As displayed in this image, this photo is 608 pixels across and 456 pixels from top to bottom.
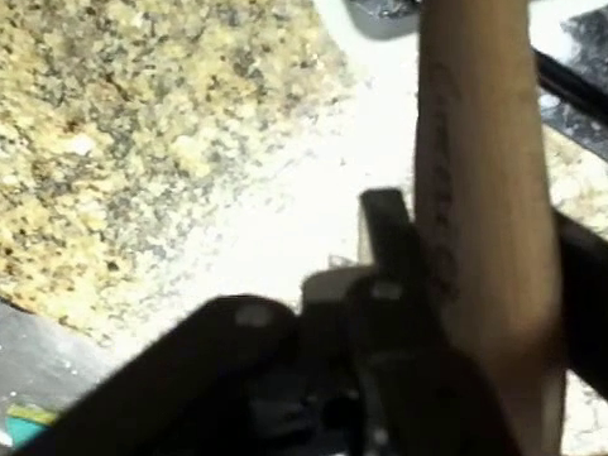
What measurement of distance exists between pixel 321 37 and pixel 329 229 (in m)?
0.135

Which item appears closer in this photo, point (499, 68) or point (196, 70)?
point (499, 68)

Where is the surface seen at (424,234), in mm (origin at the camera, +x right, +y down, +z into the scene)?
(19, 1, 147)

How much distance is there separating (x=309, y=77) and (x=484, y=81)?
325 millimetres

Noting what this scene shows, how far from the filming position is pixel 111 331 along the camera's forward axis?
0.662m

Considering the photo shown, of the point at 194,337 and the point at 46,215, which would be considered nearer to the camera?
the point at 194,337

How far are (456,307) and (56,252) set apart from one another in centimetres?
50.5

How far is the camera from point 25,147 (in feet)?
1.780

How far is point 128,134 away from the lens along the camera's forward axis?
519 millimetres

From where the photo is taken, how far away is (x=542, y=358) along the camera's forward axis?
5.50 inches

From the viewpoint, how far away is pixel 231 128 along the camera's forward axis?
500mm

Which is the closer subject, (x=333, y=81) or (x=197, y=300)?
(x=333, y=81)

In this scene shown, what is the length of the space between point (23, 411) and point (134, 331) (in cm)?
50.9

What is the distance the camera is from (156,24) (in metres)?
0.460

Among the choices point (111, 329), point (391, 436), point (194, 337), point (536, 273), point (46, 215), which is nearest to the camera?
point (391, 436)

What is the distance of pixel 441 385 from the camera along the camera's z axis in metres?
0.097

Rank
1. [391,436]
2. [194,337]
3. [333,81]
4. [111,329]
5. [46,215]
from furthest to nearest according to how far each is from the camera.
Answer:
1. [111,329]
2. [46,215]
3. [333,81]
4. [194,337]
5. [391,436]

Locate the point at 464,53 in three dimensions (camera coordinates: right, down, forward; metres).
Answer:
(0.025, -0.028, 0.145)

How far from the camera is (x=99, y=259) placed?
1.985 ft

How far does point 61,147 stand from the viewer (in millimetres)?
536

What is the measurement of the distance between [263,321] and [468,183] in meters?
0.042

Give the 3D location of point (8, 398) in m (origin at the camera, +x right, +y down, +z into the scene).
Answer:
(-0.340, 0.195, 1.082)
